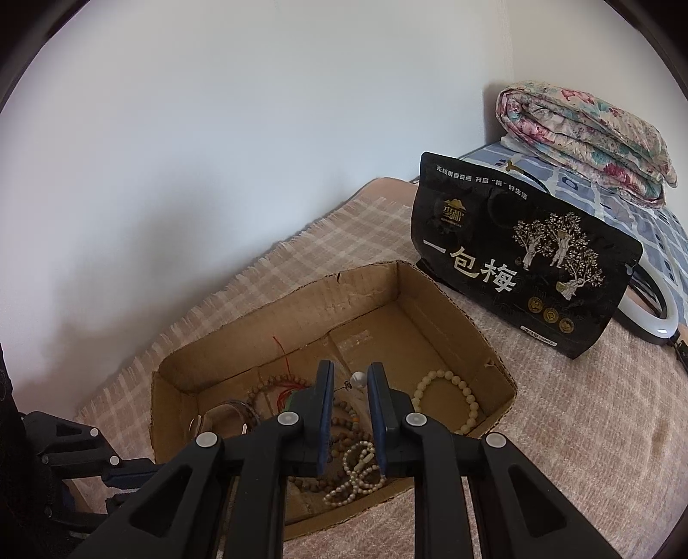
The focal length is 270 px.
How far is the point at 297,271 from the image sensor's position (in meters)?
0.347

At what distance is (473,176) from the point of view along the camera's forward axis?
205 millimetres

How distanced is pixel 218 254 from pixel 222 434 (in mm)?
244

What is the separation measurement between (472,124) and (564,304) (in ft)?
2.531

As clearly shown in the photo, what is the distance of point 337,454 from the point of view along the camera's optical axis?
0.593ft

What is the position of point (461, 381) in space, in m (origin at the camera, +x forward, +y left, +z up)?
(0.205, -0.099, -0.071)

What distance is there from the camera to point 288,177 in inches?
14.27

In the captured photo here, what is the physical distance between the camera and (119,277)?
24.3 centimetres

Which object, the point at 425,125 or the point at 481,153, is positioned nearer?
the point at 425,125

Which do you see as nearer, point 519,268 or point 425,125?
point 519,268

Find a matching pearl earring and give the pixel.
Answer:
(358, 379)

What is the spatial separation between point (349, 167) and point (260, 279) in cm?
25.7

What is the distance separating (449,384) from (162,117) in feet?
1.352

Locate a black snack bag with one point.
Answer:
[516,267]

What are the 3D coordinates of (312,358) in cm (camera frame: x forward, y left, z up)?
(24.8, 3.3, -5.7)

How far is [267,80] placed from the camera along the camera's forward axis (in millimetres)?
253

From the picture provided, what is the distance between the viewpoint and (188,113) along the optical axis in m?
0.213

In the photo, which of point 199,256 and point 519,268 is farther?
point 199,256

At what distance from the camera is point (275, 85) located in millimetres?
265
